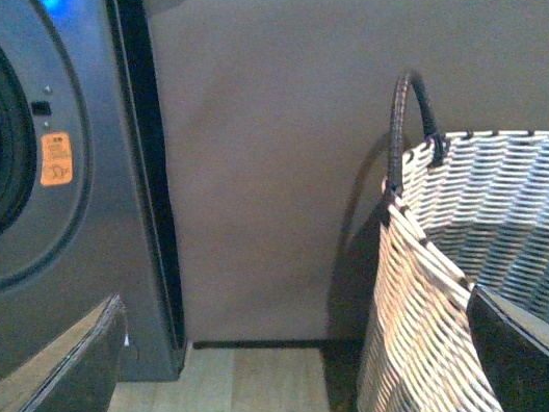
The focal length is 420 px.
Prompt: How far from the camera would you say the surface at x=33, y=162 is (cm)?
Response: 40.7 cm

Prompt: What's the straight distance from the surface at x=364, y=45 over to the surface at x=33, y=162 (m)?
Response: 0.336 m

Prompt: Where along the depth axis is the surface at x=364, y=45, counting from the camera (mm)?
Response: 333 mm

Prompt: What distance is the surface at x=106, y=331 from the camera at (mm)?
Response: 83 mm

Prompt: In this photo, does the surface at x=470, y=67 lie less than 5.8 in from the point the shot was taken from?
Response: no

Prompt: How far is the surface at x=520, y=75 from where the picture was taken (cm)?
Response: 36.3 cm

